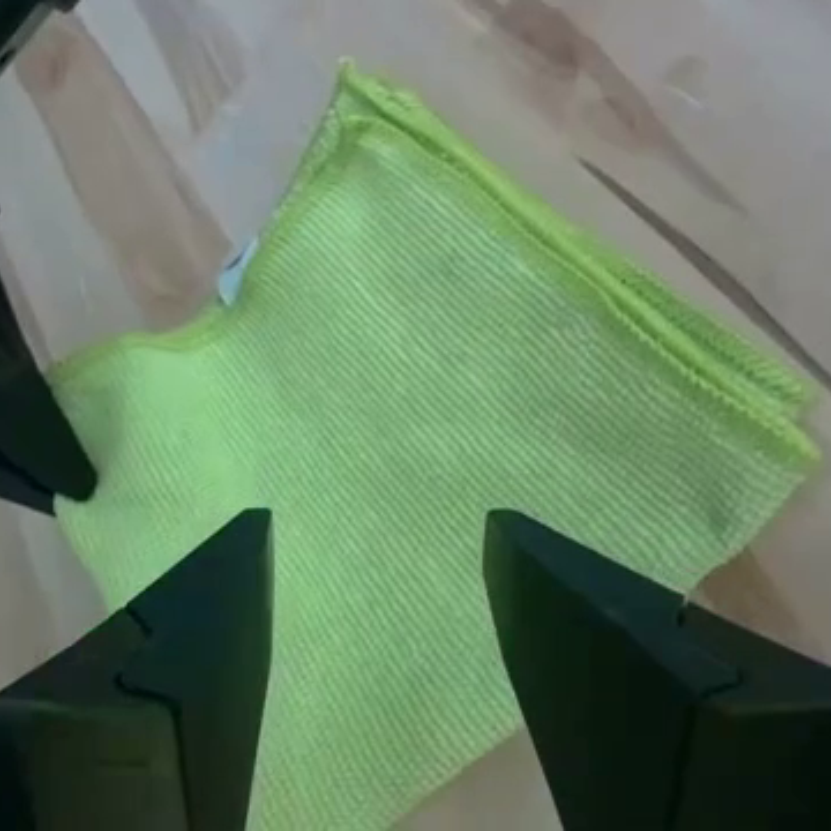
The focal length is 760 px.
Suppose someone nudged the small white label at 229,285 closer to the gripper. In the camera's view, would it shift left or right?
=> right
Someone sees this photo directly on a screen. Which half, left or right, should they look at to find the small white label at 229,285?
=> left
